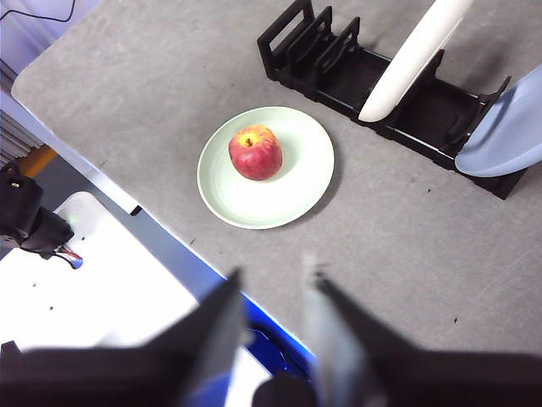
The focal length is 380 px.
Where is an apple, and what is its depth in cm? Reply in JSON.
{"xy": [255, 150], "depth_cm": 49.8}
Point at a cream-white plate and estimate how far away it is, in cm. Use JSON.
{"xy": [247, 203], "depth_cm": 54.2}
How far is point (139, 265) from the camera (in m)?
0.54
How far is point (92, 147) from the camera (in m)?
0.65
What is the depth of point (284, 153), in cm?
56.9
